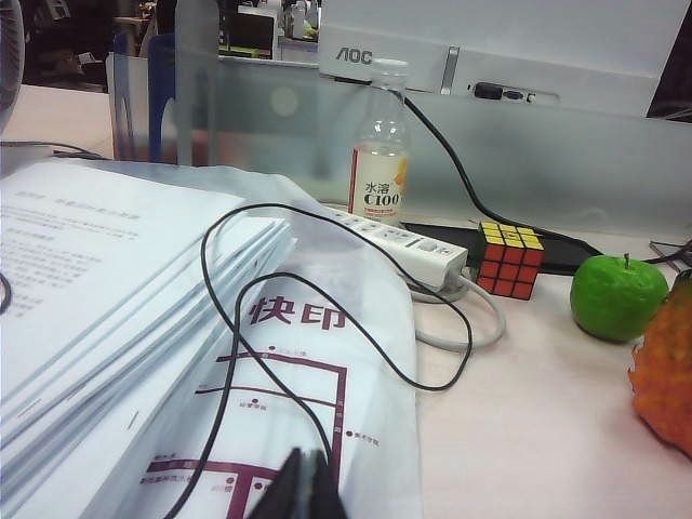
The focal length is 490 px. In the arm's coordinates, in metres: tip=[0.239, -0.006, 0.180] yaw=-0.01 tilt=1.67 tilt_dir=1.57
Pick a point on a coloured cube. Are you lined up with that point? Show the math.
Coloured cube: at (508, 260)
Going straight down, the gripper lands: below the image
Gap right in the image ≈ 0.167 m
Gap up in the image ≈ 0.379 m
Image right, in the arm's axes = (cos(yaw), sin(yaw)) = (cos(-0.01), sin(-0.01)) = (1.000, -0.010)
Image up, in the arm's axes = (-sin(yaw), cos(yaw)) = (0.010, 1.000)
Move = gap right × image right + gap up × image up = 0.167 × (1.000, -0.010) + 0.379 × (0.010, 1.000) = (0.171, 0.377) m
Target = tip + move = (0.239, -0.006) + (0.171, 0.377) = (0.410, 0.371) m
Distance to move = √(0.171² + 0.377²) = 0.414 m
Lined up (within 0.02 m)? 0.414 ≥ 0.02, so no
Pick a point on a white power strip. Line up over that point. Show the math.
White power strip: at (406, 245)
Going straight down, the gripper lands: below the image
Gap right in the image ≈ 0.064 m
Gap up in the image ≈ 0.382 m
Image right, in the arm's axes = (cos(yaw), sin(yaw)) = (cos(-0.01), sin(-0.01)) = (1.000, -0.010)
Image up, in the arm's axes = (-sin(yaw), cos(yaw)) = (0.010, 1.000)
Move = gap right × image right + gap up × image up = 0.064 × (1.000, -0.010) + 0.382 × (0.010, 1.000) = (0.068, 0.381) m
Target = tip + move = (0.239, -0.006) + (0.068, 0.381) = (0.307, 0.375) m
Distance to move = √(0.068² + 0.381²) = 0.387 m
Lined up to begin with (within 0.02 m)? 0.387 ≥ 0.02, so no
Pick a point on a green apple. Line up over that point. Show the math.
Green apple: at (617, 297)
Going straight down, the gripper lands: below the image
Gap right in the image ≈ 0.242 m
Gap up in the image ≈ 0.308 m
Image right, in the arm's axes = (cos(yaw), sin(yaw)) = (cos(-0.01), sin(-0.01)) = (1.000, -0.010)
Image up, in the arm's axes = (-sin(yaw), cos(yaw)) = (0.010, 1.000)
Move = gap right × image right + gap up × image up = 0.242 × (1.000, -0.010) + 0.308 × (0.010, 1.000) = (0.245, 0.306) m
Target = tip + move = (0.239, -0.006) + (0.245, 0.306) = (0.484, 0.300) m
Distance to move = √(0.245² + 0.306²) = 0.392 m
Lined up to begin with (within 0.02 m)? 0.392 ≥ 0.02, so no
